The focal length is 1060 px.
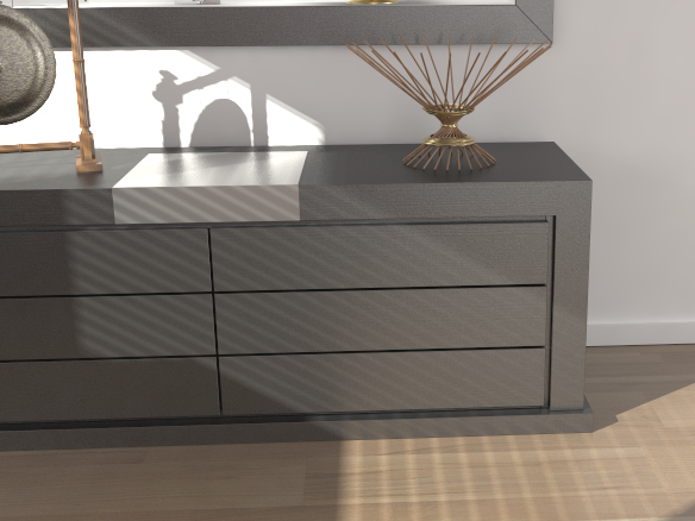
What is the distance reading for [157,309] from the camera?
94.9 inches

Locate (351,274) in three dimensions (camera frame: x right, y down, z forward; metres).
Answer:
(0.01, 0.03, 2.38)

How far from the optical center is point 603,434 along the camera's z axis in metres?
2.44

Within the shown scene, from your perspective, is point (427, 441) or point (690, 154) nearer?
point (427, 441)

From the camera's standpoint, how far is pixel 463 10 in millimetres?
2739

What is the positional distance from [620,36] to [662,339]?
0.87 meters

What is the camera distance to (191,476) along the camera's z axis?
2.34 metres

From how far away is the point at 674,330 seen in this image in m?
2.98

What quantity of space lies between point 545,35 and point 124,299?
1.27 m

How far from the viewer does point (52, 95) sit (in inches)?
112

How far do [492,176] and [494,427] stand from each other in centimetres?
59

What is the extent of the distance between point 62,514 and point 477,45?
1.54m

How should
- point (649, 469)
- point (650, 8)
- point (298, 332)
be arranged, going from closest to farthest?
1. point (649, 469)
2. point (298, 332)
3. point (650, 8)

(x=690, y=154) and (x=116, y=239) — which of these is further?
(x=690, y=154)

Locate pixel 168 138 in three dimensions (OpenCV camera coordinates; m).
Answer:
(-0.47, -0.33, 2.87)

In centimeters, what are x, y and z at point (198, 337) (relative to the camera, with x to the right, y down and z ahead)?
(-34, 17, 243)

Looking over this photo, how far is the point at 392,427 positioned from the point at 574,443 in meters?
0.42

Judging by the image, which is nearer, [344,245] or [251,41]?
[344,245]

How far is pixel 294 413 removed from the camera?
2.50 m

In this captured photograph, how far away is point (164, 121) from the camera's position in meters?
2.86

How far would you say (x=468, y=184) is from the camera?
2.32m

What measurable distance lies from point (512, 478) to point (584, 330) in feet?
1.30

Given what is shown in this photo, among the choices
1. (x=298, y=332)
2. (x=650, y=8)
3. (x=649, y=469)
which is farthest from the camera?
(x=650, y=8)
